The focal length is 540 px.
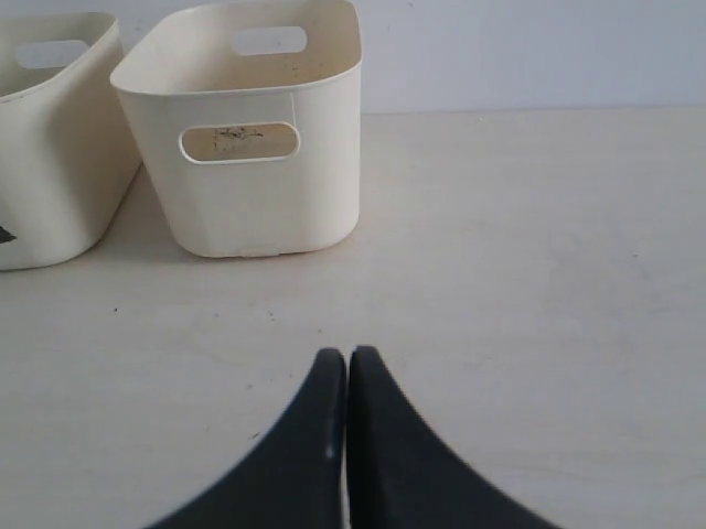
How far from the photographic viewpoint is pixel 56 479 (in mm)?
291

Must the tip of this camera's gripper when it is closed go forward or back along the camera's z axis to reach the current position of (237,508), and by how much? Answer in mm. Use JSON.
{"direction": "back", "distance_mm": 59}

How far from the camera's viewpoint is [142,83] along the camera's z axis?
42.7 cm

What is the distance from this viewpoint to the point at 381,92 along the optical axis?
641 mm

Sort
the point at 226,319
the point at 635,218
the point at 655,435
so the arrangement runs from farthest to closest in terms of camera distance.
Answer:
1. the point at 635,218
2. the point at 226,319
3. the point at 655,435

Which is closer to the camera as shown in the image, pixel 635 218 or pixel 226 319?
pixel 226 319

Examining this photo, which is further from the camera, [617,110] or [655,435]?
[617,110]

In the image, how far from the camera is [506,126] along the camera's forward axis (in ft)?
2.00

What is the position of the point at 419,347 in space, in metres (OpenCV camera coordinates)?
(0.044, 0.068, 0.350)

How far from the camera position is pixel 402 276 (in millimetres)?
409

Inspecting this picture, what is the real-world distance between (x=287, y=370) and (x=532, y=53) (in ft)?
1.49

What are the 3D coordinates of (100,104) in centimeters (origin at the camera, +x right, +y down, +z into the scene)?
(-20.8, -11.5, 45.7)

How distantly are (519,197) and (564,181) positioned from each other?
0.05 metres

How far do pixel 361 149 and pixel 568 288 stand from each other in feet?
0.92

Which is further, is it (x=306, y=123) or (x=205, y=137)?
(x=205, y=137)

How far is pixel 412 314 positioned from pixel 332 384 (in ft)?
0.93

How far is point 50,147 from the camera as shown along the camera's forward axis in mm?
395

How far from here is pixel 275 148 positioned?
601 mm

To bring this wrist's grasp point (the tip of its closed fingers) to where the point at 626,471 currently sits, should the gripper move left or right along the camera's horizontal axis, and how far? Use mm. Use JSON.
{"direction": "right", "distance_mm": 138}

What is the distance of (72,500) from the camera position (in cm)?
28.0

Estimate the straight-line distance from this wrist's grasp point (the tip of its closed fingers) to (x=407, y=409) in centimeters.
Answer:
3.2

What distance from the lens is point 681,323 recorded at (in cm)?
35.4

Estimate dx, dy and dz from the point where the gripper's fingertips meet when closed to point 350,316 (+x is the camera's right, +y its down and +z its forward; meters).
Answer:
(0.000, 0.020, 0.257)

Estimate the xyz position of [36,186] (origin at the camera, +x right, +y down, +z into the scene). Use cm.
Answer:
(-22.9, -4.0, 40.0)

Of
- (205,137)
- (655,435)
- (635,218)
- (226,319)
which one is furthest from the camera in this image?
(205,137)

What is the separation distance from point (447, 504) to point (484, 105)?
625mm
